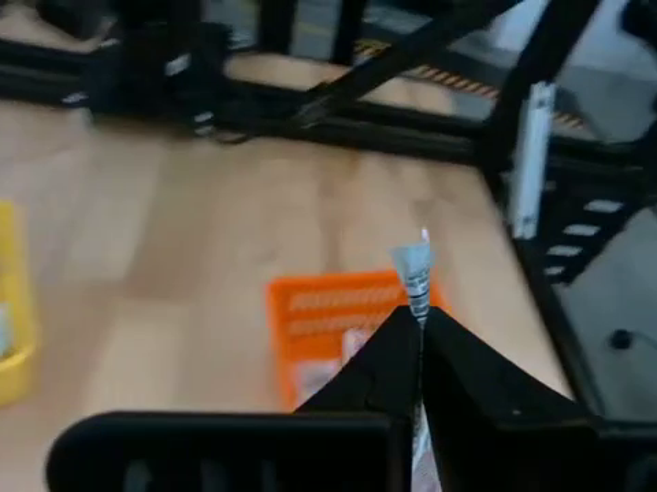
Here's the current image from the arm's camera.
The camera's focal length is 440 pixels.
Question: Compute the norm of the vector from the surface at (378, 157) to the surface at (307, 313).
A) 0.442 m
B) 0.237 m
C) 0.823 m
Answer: B) 0.237 m

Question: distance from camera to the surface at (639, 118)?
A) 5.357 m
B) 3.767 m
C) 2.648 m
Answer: C) 2.648 m

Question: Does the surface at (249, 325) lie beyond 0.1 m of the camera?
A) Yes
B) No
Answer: A) Yes

